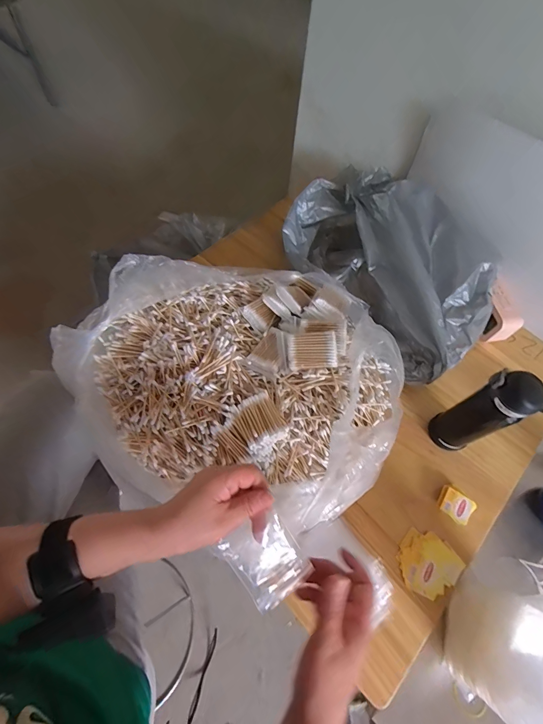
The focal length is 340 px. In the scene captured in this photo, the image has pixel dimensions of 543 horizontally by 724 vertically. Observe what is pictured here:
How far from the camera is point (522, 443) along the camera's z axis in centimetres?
61.7

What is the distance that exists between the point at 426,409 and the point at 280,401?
32.2cm

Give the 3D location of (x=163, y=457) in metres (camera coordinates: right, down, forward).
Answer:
(-0.151, 0.134, 0.483)

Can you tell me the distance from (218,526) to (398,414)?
0.336m

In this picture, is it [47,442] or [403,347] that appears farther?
[403,347]

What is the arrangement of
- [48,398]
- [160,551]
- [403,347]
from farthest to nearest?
[403,347] → [48,398] → [160,551]

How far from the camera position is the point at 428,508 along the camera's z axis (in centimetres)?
55.8

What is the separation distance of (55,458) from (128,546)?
303 millimetres

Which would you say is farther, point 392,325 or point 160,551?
point 392,325

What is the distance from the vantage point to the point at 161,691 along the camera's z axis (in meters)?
0.816

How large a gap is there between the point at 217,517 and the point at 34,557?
0.521ft

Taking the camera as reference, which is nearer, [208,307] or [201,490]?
[201,490]

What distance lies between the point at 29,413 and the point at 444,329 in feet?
2.243

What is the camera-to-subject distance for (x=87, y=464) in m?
0.552

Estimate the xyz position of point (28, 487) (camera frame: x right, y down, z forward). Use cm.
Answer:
(-36.0, 18.6, 51.1)

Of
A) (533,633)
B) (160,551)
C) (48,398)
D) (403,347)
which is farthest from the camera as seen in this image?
(403,347)

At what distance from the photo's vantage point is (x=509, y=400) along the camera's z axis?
0.460 m

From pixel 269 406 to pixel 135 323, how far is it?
9.72 inches

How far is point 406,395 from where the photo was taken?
0.681 meters

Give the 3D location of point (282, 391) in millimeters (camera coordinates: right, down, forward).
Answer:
(16, 45, 525)

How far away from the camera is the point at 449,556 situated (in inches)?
21.25

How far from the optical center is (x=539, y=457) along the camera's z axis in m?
0.692

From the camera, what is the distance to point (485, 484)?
0.579 meters
